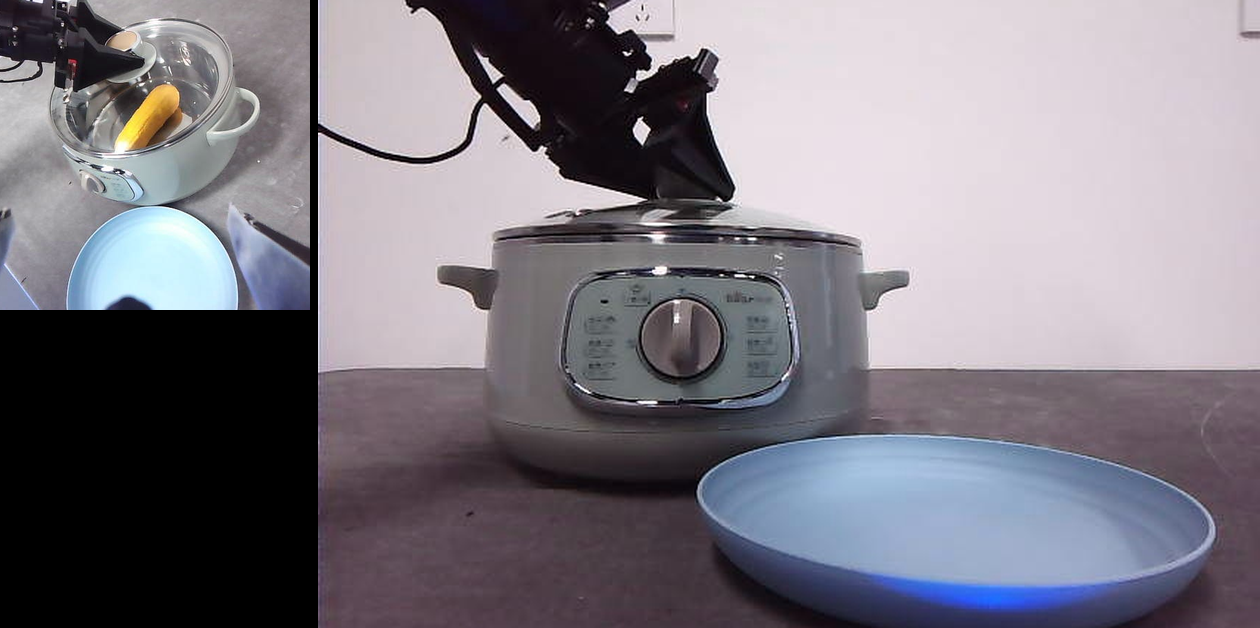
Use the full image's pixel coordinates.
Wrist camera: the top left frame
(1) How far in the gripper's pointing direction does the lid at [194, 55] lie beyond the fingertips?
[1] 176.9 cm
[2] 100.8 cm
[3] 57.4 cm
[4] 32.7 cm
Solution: [4]
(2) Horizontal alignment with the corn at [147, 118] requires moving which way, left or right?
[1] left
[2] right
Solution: [2]
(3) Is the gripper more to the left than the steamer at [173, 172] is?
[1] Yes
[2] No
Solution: [1]
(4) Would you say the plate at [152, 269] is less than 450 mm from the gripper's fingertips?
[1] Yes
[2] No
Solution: [1]
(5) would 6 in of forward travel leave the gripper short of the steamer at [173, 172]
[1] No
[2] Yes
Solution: [2]
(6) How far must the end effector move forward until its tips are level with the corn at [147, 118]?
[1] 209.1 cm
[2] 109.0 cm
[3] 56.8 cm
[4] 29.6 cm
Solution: [4]
